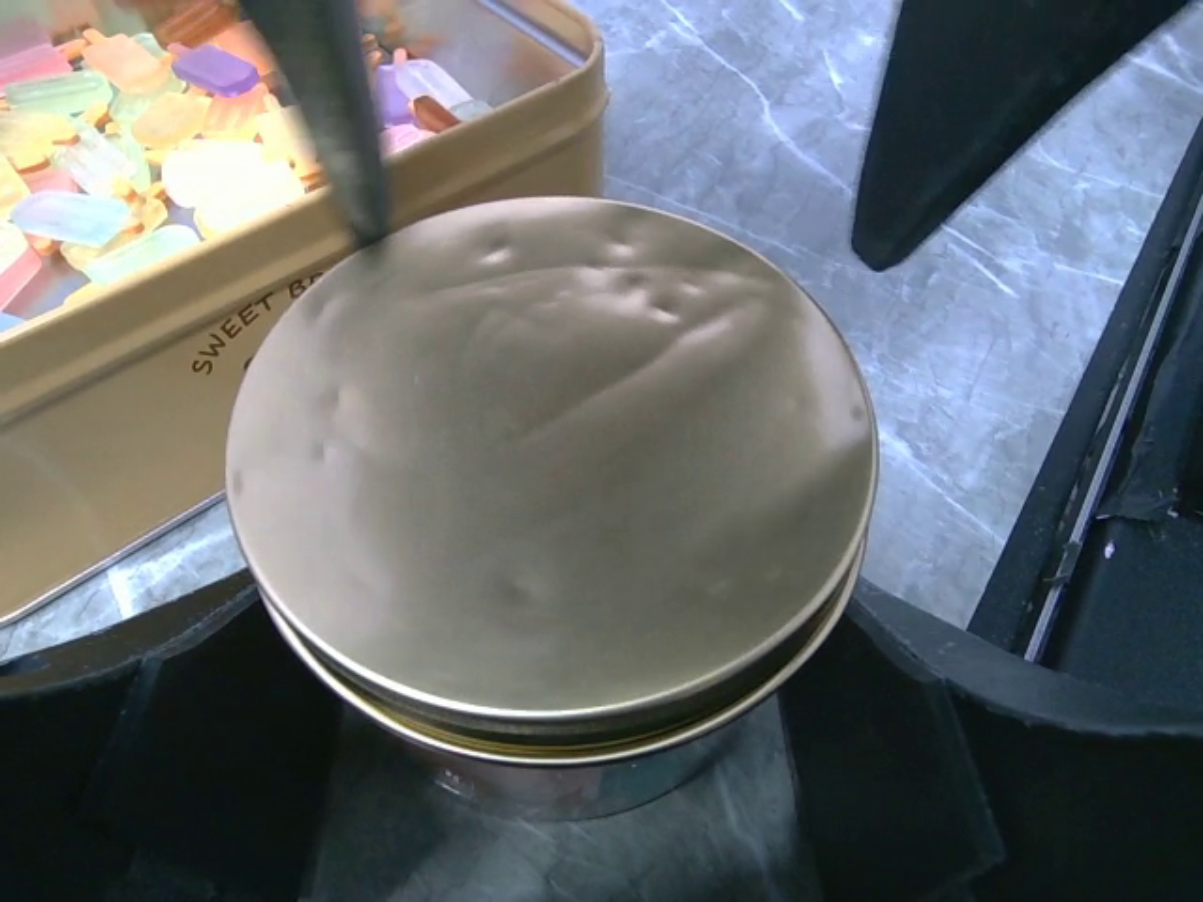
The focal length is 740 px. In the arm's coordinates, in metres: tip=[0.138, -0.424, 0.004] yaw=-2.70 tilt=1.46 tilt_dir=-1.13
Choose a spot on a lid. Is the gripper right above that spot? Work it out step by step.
Lid: pixel (553, 455)
Spot straight below the gripper: (569, 543)
Offset right in the image ≈ -0.001 m
Offset up in the image ≈ -0.019 m (measured in the arm's xy plane; from this camera angle, the point appears above the landing spot)
Image right, in the arm's axes = (cos(yaw), sin(yaw)) = (cos(-2.70), sin(-2.70)) = (-0.904, -0.427)
Image up, in the arm's axes = (-sin(yaw), cos(yaw)) = (0.427, -0.904)
Move = offset right × image right + offset up × image up = -0.001 × (-0.904, -0.427) + (-0.019) × (0.427, -0.904) = (-0.007, 0.018) m
New position = tip + move = (0.138, -0.424) + (-0.007, 0.018) = (0.131, -0.406) m
Distance to move = √((-0.007)² + 0.018²) = 0.019 m
Lined up (within 0.02 m)? 0.019 < 0.02, so yes
